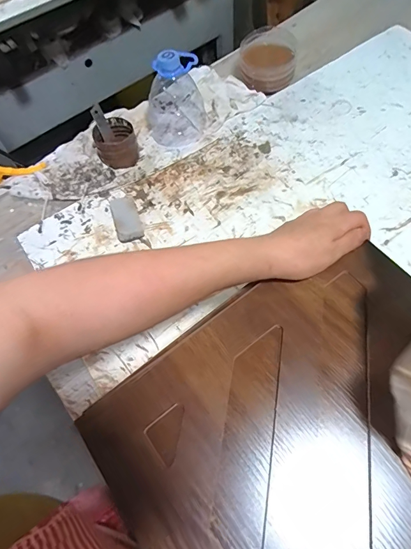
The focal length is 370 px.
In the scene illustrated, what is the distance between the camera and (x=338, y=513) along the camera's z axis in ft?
0.90

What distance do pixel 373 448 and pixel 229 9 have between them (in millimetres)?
1962

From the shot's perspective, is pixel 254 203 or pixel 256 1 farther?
pixel 256 1

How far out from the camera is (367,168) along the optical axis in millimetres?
579

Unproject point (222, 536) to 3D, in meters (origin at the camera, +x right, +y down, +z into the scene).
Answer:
(0.013, 0.196, 0.276)

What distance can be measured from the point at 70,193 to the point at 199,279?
39.6 cm

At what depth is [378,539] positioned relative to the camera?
26.5 cm

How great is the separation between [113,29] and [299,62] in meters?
1.14

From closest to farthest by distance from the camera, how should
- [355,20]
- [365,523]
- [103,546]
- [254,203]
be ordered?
[103,546] < [365,523] < [254,203] < [355,20]

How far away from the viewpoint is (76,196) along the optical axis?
1.986ft

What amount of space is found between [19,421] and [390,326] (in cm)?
51.8

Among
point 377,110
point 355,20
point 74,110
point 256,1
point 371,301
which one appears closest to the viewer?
point 371,301

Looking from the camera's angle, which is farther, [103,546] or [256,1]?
[256,1]

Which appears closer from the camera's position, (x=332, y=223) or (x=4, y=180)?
(x=332, y=223)

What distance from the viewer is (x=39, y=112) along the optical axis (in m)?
1.55

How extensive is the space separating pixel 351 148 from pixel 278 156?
122 mm

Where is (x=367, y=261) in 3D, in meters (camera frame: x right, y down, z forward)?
(0.166, -0.013, 0.369)

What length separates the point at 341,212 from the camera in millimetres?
384

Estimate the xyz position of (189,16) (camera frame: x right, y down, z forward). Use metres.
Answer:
(-0.071, -1.146, 1.624)

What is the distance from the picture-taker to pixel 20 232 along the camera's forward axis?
58.8 cm

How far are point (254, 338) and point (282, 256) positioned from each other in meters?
0.08

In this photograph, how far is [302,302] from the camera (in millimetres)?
353

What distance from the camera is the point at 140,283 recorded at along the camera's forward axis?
0.29m
